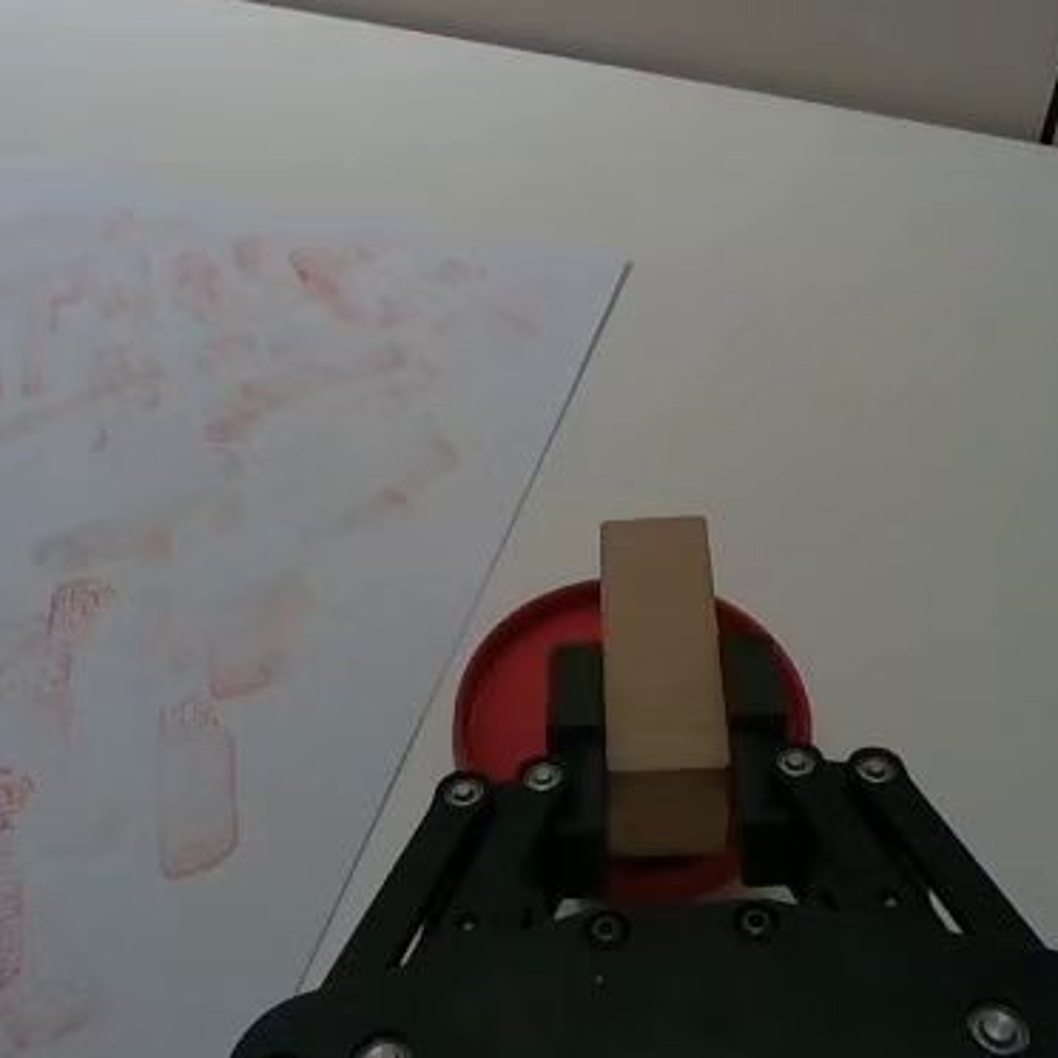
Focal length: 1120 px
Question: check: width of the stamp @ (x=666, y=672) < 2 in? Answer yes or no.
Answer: Yes.

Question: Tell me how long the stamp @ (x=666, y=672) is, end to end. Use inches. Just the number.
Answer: 1.9

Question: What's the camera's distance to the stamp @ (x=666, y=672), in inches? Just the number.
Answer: 6.3

